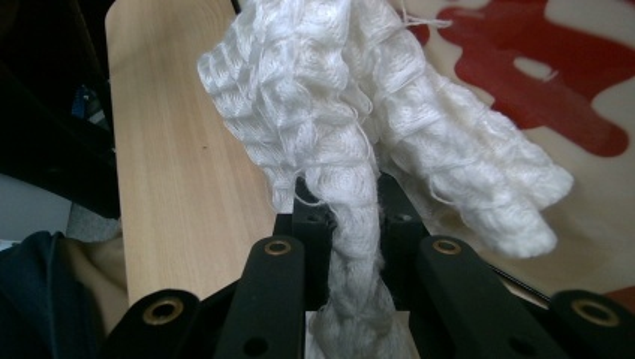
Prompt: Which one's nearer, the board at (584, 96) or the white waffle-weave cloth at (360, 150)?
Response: the white waffle-weave cloth

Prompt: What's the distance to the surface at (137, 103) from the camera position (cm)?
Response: 26.2 centimeters

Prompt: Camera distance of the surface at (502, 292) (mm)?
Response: 58 millimeters

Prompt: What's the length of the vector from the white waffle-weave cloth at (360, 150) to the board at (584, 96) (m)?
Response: 0.127 meters

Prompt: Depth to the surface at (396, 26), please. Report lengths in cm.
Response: 9.7 centimeters

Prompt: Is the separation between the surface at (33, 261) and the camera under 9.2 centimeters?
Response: no

